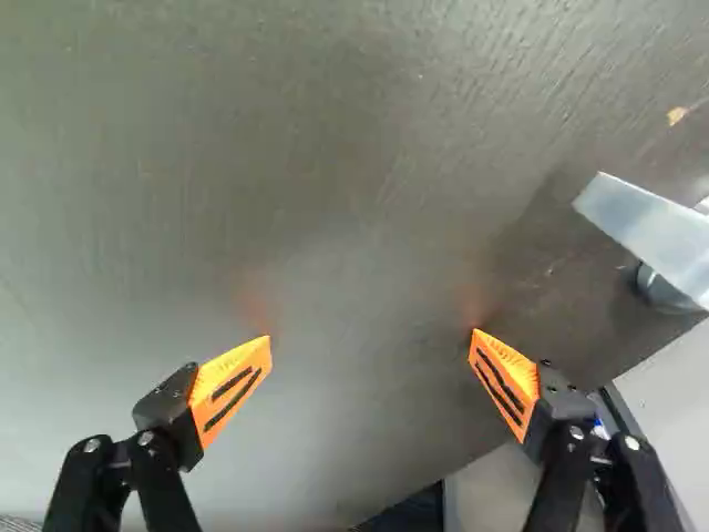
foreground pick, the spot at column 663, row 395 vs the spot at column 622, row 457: The spot at column 622, row 457.
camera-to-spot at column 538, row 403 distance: 113 mm.
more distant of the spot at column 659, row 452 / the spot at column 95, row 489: The spot at column 659, row 452.
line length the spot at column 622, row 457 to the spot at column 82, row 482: 189 mm.
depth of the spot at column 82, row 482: 83 mm.
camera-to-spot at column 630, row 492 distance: 84 mm.
